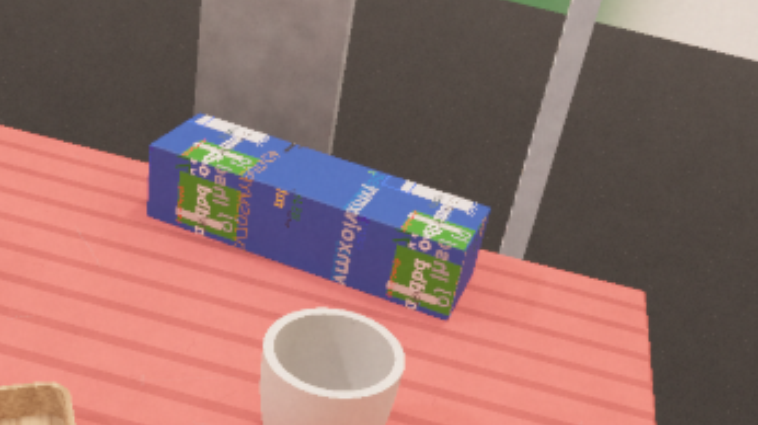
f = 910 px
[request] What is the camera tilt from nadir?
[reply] Approx. 61°
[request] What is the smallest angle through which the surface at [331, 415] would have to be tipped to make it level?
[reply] Approx. 88°
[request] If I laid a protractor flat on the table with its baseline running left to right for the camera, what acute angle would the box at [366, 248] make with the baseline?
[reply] Approx. 20°
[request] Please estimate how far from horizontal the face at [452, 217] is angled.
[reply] Approx. 0°
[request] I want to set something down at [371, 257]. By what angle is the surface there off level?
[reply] Approx. 90°
